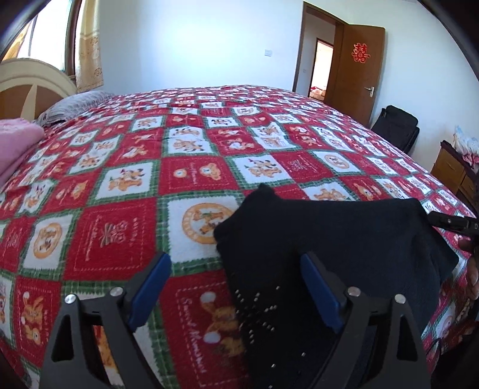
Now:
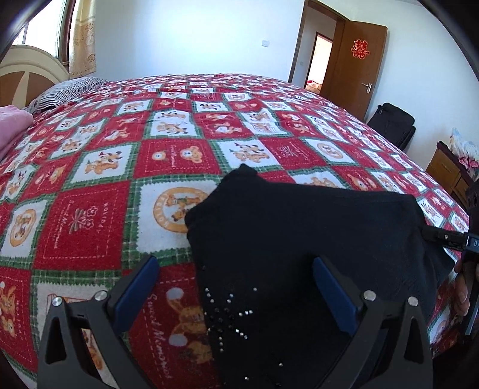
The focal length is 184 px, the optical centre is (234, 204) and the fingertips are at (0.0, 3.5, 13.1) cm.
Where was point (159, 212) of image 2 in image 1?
[187, 226]
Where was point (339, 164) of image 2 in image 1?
[345, 174]
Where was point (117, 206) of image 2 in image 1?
[147, 221]
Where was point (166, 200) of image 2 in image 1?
[193, 215]
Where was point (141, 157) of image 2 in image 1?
[163, 174]
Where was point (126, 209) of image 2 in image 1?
[155, 223]
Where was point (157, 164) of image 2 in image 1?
[180, 181]
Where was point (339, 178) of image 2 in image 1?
[345, 188]
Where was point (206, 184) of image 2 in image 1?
[227, 199]
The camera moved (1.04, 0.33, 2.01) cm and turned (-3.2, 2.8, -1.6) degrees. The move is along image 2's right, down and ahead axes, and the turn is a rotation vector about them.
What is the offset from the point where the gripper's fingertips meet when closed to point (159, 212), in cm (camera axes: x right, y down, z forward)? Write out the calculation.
In image 1: (187, 226)
Lens distortion: too large to triangulate
Estimated depth ≈ 14.1 cm
Right of the camera ≈ -6.1 cm
Down from the camera ≈ 0.7 cm
Offset = (right, down, depth) - fingertips = (-6.1, 0.7, 14.1) - (0.0, 3.5, 13.1) = (-6.1, -2.8, 1.0) cm
Between the fingers? no
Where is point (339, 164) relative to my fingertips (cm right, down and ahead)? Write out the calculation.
In image 1: (345, 174)
Lens distortion: too large to triangulate
Estimated depth ≈ 26.4 cm
Right of the camera ≈ 17.5 cm
Down from the camera ≈ -6.6 cm
Offset = (right, down, depth) - fingertips = (17.5, -6.6, 26.4) - (0.0, 3.5, 13.1) = (17.5, -10.1, 13.3) cm
Between the fingers? no
